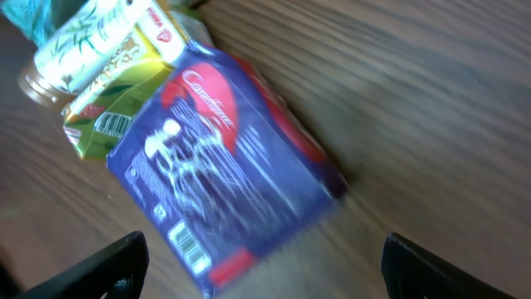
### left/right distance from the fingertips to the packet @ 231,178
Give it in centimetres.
The lateral move that lines the hand up with the packet @ 231,178 is 1.9 cm left.

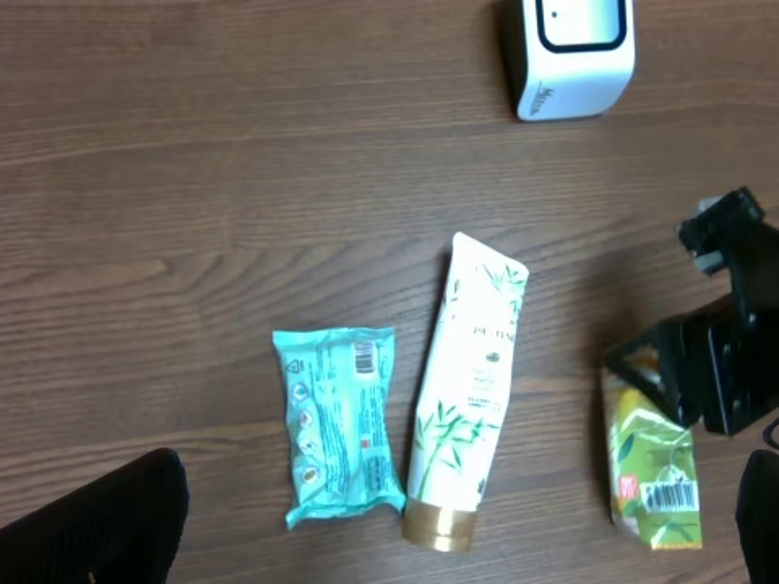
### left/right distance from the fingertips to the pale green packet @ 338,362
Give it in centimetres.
The lateral move that lines the hand up with the pale green packet @ 338,362 is 7.9 cm left.

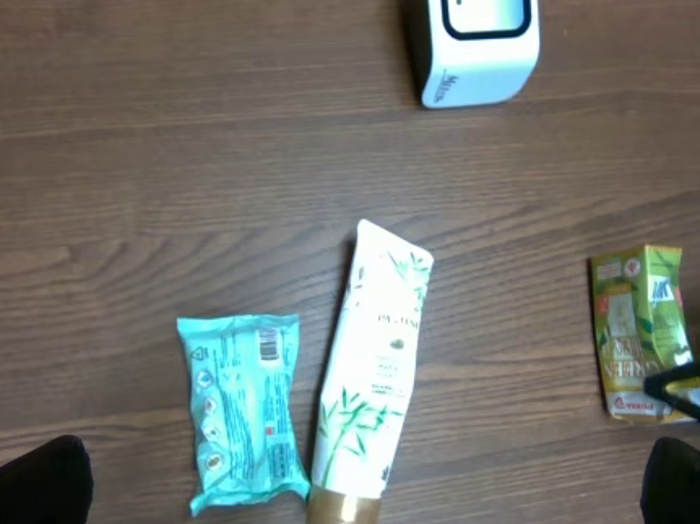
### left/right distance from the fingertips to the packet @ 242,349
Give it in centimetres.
The lateral move that lines the hand up with the packet @ 242,349 is 8.1 cm left.

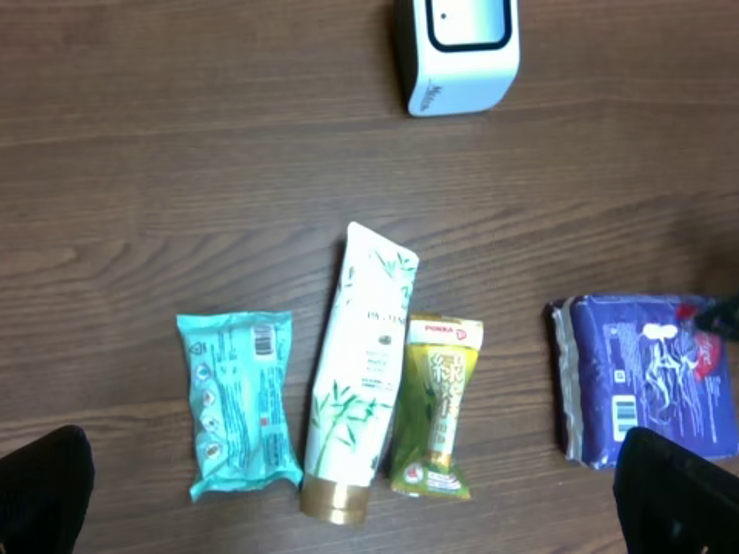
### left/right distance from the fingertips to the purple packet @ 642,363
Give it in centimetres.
The lateral move that lines the hand up with the purple packet @ 642,363 is 22.0 cm right.

